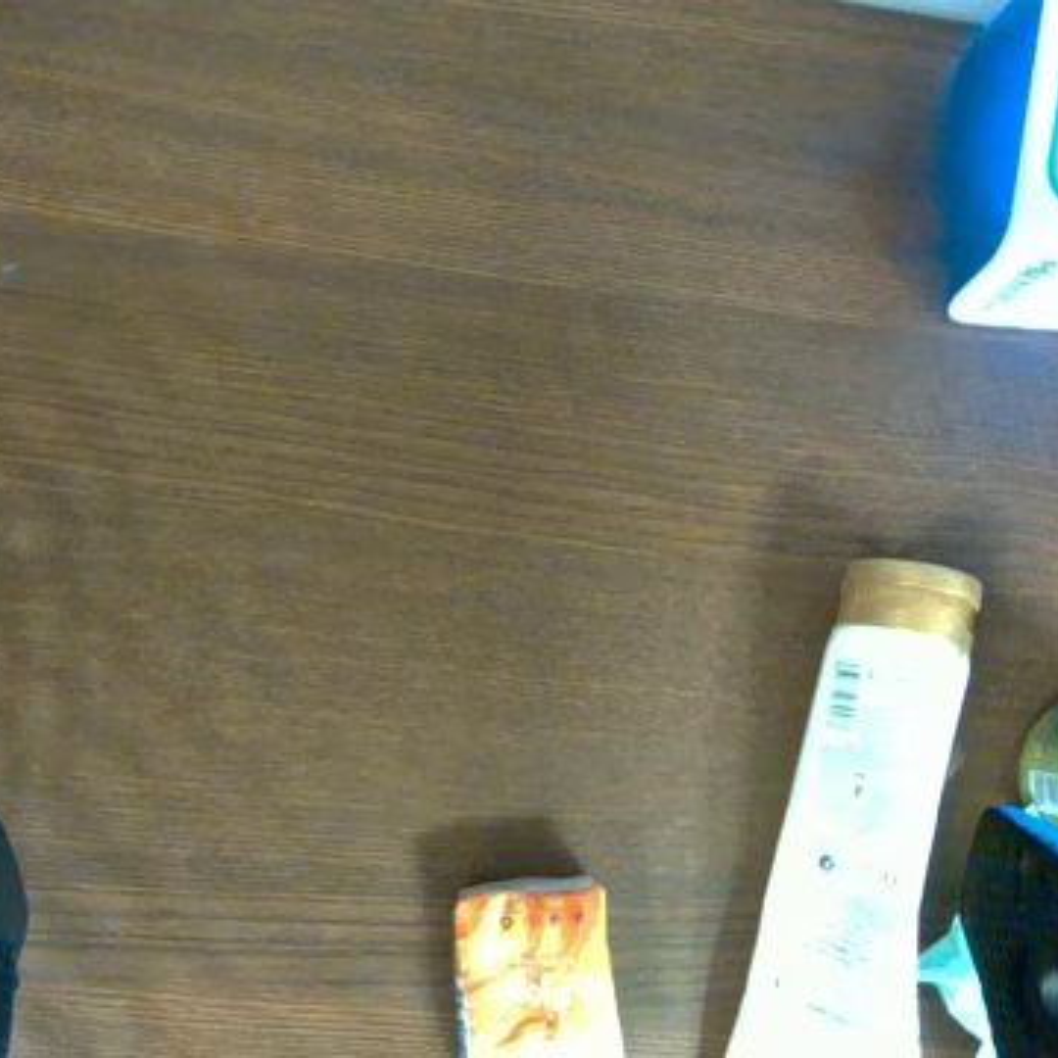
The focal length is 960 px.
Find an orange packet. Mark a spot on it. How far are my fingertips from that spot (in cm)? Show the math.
Where the fingertips would meet: pixel (489, 868), depth ≈ 9.5 cm
Orange packet: pixel (539, 1009), depth ≈ 32.5 cm
Ahead = object depth − fingertip depth = 32.5 − 9.5 = 23.0 cm
Right of the fingertips ≈ 1.5 cm
Down from the fingertips ≈ 13.0 cm
Total distance = √(ahead² + right² + down²) = √(23.0² + 1.5² + 13.0²) = 26.5 cm
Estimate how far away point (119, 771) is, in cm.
35.0
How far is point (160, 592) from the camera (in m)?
0.36
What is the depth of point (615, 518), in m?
0.38
